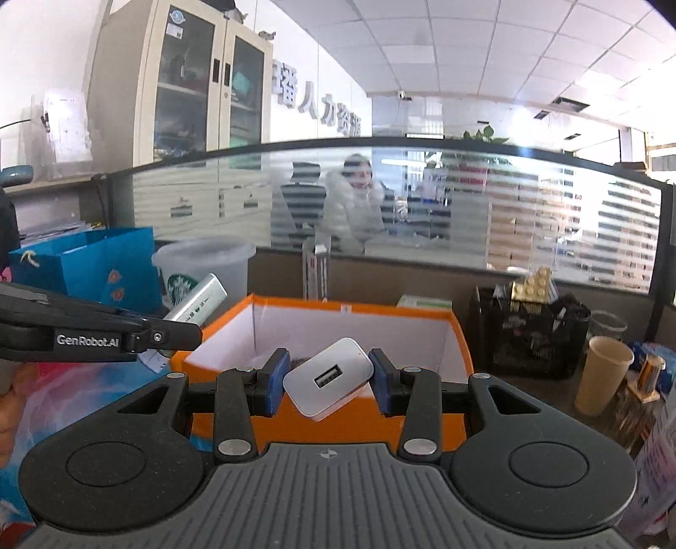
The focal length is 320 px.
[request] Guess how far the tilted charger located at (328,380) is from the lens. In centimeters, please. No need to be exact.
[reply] 13
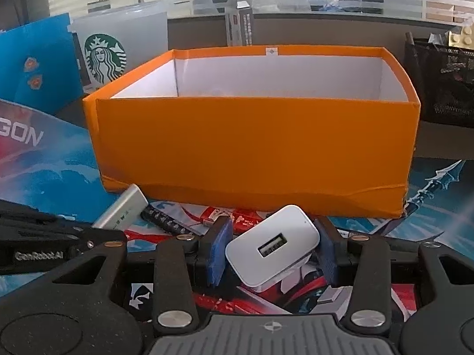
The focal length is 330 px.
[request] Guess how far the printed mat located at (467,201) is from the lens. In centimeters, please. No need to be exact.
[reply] 27
